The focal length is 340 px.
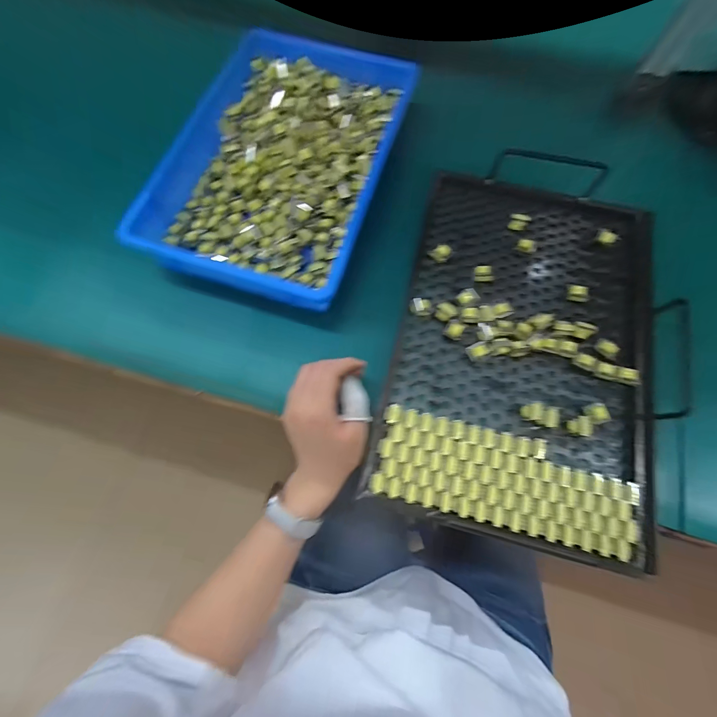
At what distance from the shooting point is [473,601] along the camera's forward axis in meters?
0.422

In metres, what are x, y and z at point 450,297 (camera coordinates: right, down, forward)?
(0.110, -0.073, 0.408)

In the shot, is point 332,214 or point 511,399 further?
point 332,214

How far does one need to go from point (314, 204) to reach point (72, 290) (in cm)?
68.3

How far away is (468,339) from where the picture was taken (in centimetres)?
39.1

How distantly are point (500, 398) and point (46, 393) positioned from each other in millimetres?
875

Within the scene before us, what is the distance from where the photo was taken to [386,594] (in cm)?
39.9

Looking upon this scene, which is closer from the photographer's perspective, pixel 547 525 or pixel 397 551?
pixel 547 525

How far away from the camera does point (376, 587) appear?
405 millimetres

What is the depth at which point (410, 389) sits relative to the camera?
0.374 meters

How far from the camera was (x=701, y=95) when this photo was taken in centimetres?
50.3

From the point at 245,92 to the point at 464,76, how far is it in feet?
1.048

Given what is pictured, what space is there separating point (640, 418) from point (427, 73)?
54.6cm

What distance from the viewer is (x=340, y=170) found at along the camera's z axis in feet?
1.409

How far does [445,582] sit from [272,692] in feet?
0.788

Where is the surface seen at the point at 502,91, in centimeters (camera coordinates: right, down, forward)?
(21.5, -40.0, 50.9)

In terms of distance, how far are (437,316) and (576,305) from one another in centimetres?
16.8

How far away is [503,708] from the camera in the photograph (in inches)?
12.91

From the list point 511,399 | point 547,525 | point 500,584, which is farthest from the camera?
point 500,584

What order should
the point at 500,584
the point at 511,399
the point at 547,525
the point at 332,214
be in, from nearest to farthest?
the point at 547,525 < the point at 511,399 < the point at 332,214 < the point at 500,584

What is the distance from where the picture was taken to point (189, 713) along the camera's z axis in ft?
0.834

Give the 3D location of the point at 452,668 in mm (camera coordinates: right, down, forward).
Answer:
(93, 308, 338)

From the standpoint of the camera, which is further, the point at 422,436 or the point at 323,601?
the point at 323,601
